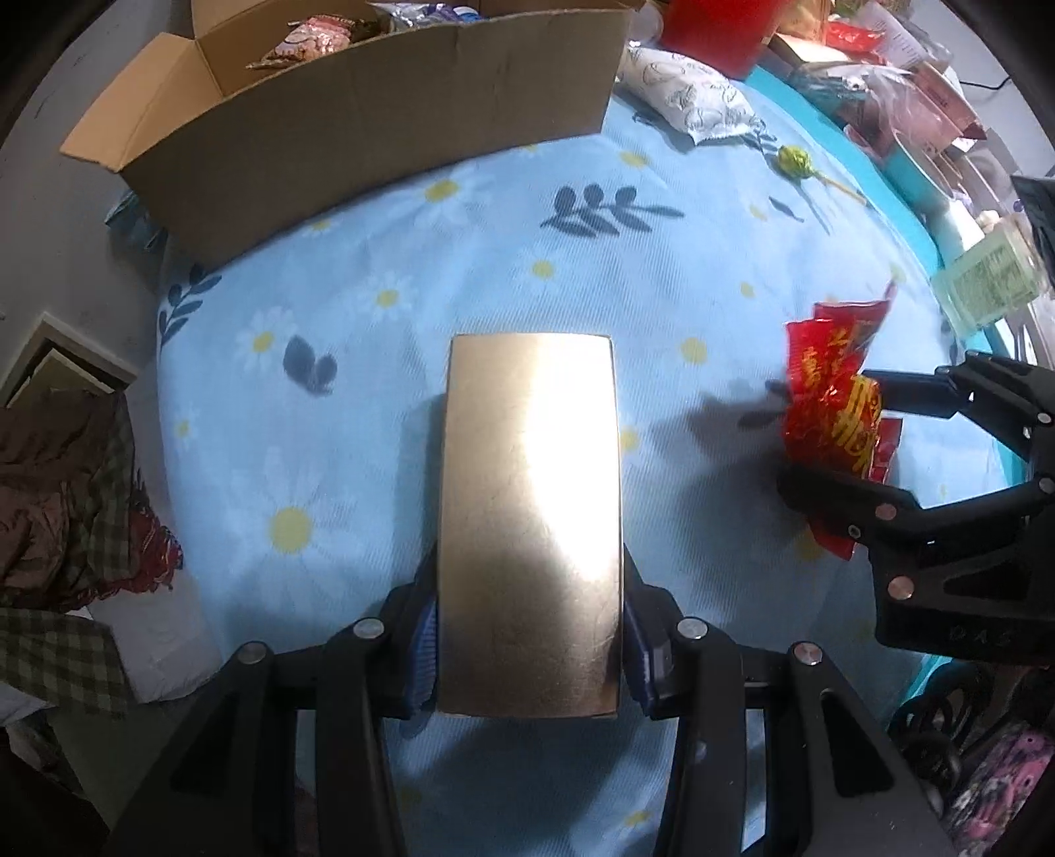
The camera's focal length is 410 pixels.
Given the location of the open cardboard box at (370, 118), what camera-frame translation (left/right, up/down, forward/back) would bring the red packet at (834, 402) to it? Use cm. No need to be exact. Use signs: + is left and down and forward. [16, -12, 1]
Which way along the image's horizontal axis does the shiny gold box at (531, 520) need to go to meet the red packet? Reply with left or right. right
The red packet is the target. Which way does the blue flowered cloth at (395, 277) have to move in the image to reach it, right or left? right
